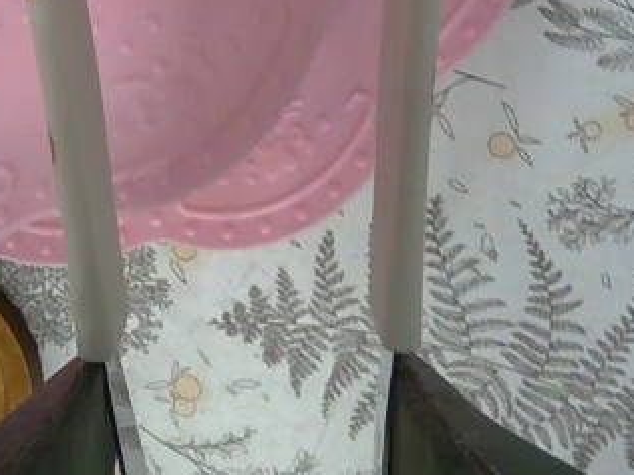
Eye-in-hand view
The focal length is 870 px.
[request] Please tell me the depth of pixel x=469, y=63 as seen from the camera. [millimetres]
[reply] around 279 mm
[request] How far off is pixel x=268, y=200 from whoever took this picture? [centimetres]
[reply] around 27.9 cm
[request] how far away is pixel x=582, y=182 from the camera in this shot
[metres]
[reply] around 0.285 m
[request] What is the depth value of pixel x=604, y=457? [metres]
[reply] around 0.309 m
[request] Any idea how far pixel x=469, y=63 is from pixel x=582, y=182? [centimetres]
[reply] around 5.3 cm
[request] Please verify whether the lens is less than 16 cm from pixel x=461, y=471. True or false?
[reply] true
